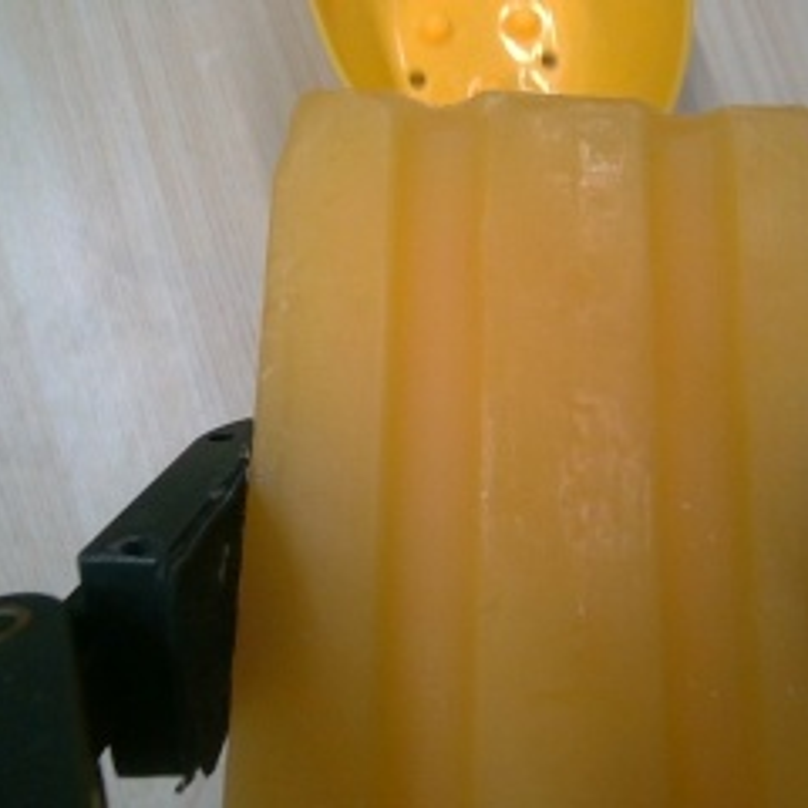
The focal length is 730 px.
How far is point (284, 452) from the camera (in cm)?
7.8
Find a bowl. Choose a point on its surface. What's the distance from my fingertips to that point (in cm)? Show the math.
Where the fingertips would meet: at (531, 446), depth ≈ 11.2 cm
Bowl: at (503, 42), depth ≈ 19.1 cm
Forward = object depth - fingertip depth = 19.1 - 11.2 = 7.9 cm
Right of the fingertips ≈ -0.1 cm
Down from the fingertips ≈ -10.1 cm
Total distance = √(forward² + right² + down²) = √(7.9² + (-0.1)² + (-10.1)²) = 12.8 cm
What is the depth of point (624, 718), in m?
0.073
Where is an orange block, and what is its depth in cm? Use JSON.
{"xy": [553, 456], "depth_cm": 7.7}
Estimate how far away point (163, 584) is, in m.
0.063
